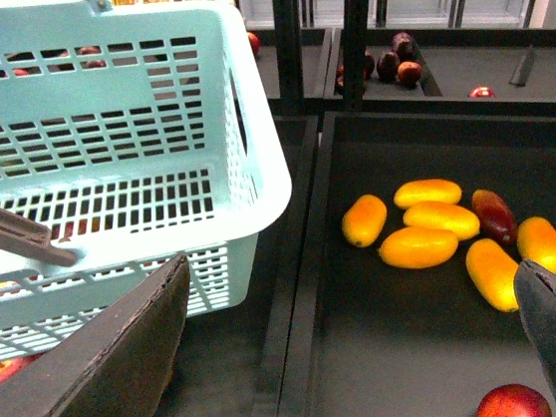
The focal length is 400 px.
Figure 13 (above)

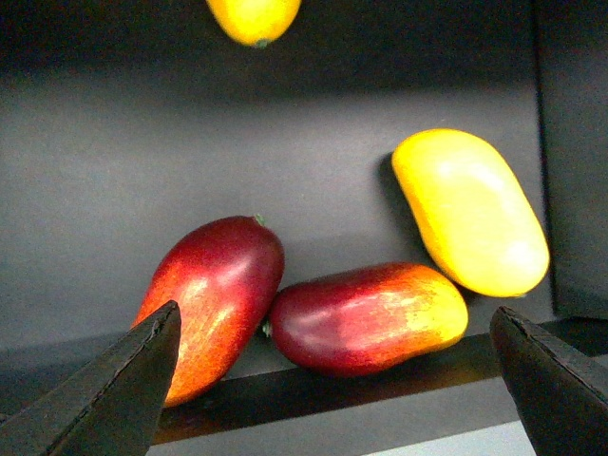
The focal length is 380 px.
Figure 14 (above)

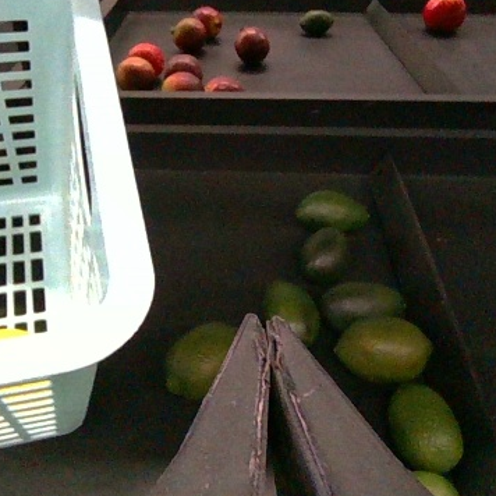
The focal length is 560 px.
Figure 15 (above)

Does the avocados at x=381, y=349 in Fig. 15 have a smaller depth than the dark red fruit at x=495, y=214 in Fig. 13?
yes
